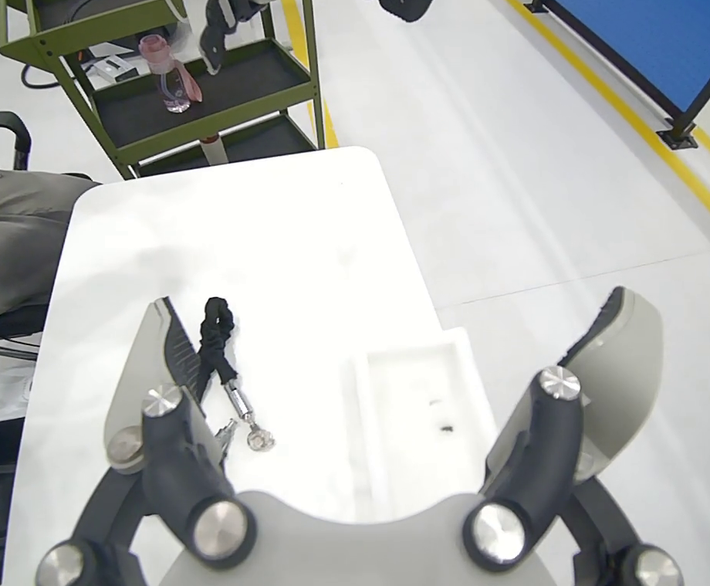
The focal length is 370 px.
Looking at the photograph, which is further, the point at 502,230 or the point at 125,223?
the point at 502,230

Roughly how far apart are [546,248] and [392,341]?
45.25 inches

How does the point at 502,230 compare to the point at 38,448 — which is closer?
the point at 38,448

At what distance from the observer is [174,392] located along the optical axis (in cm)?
8.8

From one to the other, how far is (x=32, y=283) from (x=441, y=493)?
33.84 inches

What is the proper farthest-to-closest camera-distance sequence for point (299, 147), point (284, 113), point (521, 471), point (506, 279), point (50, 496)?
point (284, 113) > point (299, 147) > point (506, 279) > point (50, 496) > point (521, 471)

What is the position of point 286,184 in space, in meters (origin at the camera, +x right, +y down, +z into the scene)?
(-0.135, -0.212, 0.713)

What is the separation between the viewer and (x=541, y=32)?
2.222 meters

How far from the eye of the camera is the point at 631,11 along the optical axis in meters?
1.680

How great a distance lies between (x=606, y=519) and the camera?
2.96 inches

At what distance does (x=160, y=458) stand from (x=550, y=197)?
1.748 metres

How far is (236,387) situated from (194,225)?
314mm

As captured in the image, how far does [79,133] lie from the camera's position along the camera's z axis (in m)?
1.790

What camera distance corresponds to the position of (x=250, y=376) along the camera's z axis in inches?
20.98

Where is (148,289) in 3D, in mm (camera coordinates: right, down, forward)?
(-332, -7, 605)

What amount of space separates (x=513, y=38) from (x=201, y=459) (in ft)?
9.420

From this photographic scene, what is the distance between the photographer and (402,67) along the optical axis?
6.561 ft

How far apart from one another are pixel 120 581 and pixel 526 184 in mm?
1761

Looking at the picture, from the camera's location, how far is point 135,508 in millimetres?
81

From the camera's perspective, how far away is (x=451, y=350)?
0.505 metres

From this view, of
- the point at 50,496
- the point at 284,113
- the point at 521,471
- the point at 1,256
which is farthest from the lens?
the point at 284,113

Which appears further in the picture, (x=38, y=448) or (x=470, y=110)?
(x=470, y=110)

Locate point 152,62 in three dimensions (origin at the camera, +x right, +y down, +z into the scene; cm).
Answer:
(-58.9, -66.7, 103.5)
